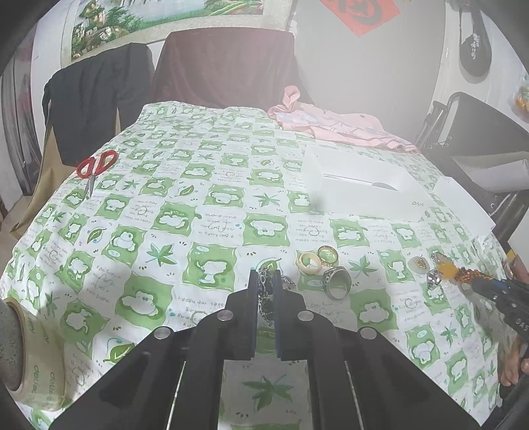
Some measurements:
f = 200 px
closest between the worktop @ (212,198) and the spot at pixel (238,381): The spot at pixel (238,381).
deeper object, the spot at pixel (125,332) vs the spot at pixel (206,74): The spot at pixel (206,74).
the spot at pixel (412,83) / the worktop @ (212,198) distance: 107.0 cm.
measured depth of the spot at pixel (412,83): 59.2 cm.
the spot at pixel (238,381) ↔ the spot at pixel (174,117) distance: 59.8 cm.
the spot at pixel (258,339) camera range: 12.3 cm.
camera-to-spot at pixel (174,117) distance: 47.2 cm.
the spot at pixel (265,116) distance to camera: 51.0 cm.
